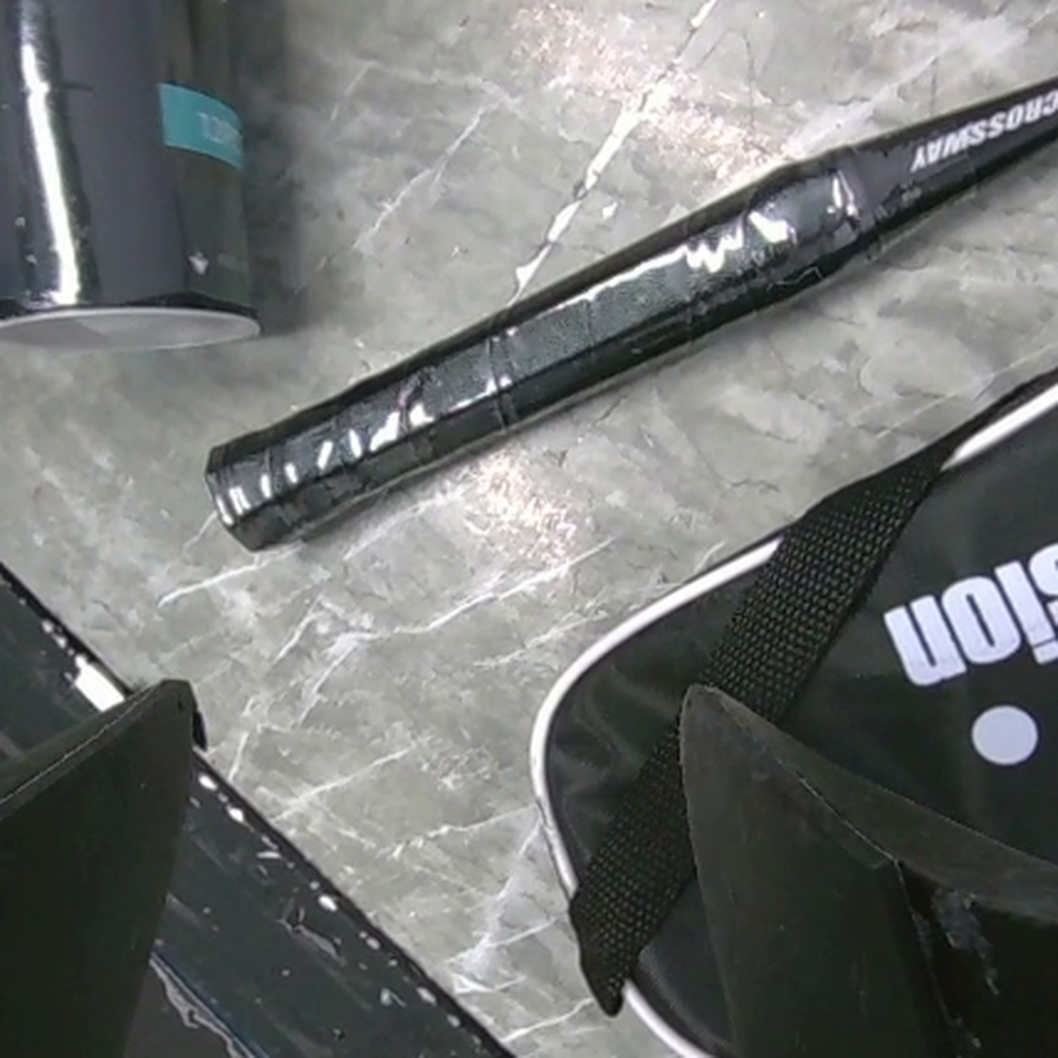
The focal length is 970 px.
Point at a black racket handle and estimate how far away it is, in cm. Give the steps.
Position in the image: (755, 248)
Opposite edges: (638, 244), (686, 342)
Size in pixels = √((686 − 638)² + (342 − 244)²) = 109 px
True size ≈ 2.3 cm
Distance = focal length × true size / size in pixels = 970 × 2.3 / 109 = 20.5 cm
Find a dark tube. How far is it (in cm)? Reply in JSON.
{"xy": [95, 122], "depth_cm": 21.3}
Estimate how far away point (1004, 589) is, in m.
0.174
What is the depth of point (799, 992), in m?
0.096
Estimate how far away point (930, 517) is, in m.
0.179
